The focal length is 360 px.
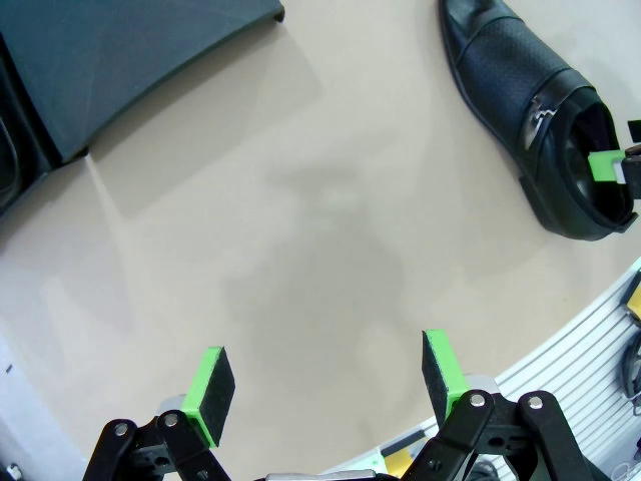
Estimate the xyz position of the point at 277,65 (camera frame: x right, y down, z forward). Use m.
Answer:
(-0.039, -0.160, 0.295)

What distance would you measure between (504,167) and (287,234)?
21.2 centimetres

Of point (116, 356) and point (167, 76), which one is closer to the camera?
point (167, 76)

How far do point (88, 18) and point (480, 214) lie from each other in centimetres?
38.4

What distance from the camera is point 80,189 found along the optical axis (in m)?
0.303

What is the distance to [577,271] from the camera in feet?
1.062

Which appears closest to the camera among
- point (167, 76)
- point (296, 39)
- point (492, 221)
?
point (167, 76)

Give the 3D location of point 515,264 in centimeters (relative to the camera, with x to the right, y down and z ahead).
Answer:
(18.9, 1.8, 32.1)

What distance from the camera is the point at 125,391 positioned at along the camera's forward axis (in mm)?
329

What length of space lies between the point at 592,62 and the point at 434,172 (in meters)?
0.258

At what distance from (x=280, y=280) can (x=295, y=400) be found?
0.399 feet

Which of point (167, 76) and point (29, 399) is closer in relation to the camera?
point (167, 76)

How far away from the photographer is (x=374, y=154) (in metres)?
0.306

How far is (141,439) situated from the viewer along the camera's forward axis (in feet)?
0.286

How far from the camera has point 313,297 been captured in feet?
1.051

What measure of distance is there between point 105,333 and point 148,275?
86mm

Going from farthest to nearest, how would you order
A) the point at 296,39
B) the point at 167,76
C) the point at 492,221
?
the point at 492,221 → the point at 296,39 → the point at 167,76

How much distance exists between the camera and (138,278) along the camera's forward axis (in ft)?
1.033

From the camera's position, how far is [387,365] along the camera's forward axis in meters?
0.330

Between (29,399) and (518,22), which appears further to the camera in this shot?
(29,399)

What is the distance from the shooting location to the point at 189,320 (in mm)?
321

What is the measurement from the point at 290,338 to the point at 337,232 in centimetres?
10.5

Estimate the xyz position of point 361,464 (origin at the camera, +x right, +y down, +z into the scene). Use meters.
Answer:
(0.058, 0.323, 0.470)
